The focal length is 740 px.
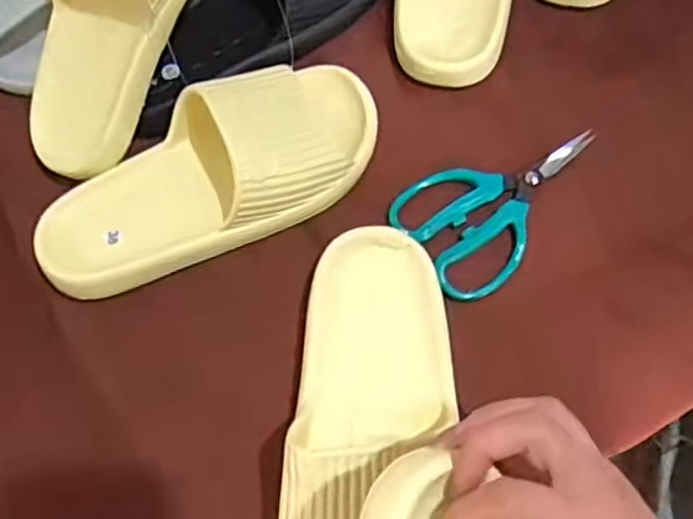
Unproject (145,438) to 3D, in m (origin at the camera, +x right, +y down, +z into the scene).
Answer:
(-0.127, 0.113, 0.467)

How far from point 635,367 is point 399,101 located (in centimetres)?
25.1

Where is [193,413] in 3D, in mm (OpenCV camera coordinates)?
(-99, 99, 477)

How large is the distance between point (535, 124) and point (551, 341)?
0.530 ft

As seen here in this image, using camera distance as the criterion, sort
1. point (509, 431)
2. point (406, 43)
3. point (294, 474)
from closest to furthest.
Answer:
1. point (509, 431)
2. point (294, 474)
3. point (406, 43)

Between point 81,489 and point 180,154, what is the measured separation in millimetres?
229

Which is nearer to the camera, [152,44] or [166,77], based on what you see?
[152,44]

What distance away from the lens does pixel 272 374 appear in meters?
0.49

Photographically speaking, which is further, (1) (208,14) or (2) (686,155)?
(1) (208,14)

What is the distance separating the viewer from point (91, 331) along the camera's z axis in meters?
0.49

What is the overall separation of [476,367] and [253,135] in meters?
0.21

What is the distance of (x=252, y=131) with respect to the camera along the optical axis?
0.48 meters

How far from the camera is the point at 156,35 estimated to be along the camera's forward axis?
1.620 feet

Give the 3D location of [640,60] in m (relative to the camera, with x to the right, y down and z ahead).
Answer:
(0.217, -0.147, 0.546)

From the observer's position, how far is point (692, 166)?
20.22 inches

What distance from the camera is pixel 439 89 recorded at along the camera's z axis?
55.7 cm

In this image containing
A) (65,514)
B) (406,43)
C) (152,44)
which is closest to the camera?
(65,514)

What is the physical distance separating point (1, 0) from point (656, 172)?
48.2 cm

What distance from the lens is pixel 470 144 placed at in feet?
1.78

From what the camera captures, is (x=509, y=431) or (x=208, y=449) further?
(x=208, y=449)

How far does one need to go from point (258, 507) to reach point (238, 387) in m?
0.08

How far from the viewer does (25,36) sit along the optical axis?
544 millimetres

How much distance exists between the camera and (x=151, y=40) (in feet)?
1.62
